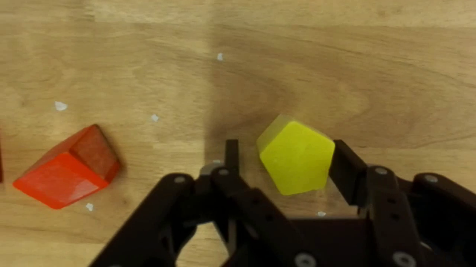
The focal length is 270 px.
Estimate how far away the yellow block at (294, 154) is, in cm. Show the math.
Physical span ≈ 4.0 cm
Endpoints: (277, 189), (308, 127)
Span in the image = √((308 − 277)² + (189 − 127)²) = 69 px
Distance from the camera = focal length × physical span / span in the image = 270 × 4.0 / 69 = 15.7 cm
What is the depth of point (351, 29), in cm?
17.5
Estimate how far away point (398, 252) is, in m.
0.07
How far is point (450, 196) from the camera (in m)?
0.11
